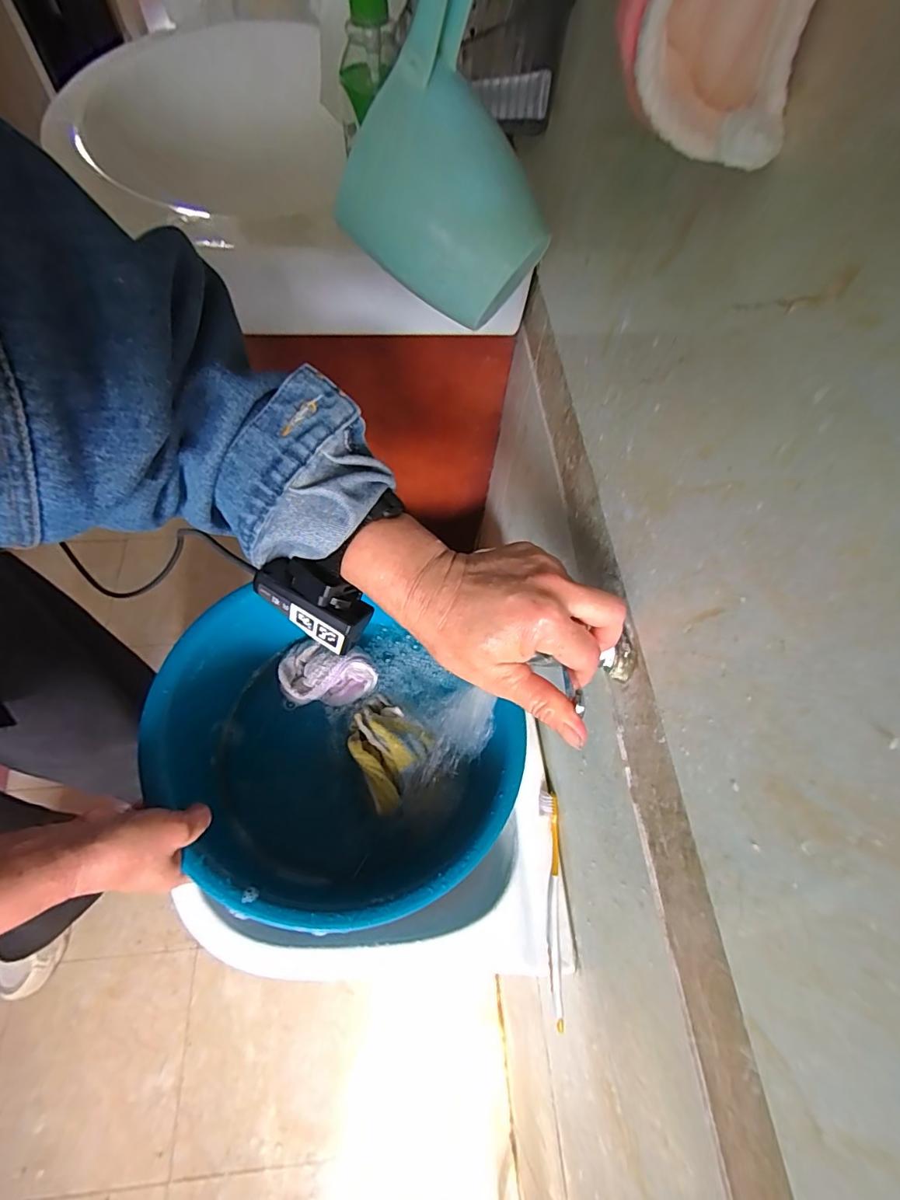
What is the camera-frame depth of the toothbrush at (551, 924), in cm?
43.2
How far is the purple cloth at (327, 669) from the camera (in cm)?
56.3
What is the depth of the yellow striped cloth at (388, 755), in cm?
53.2
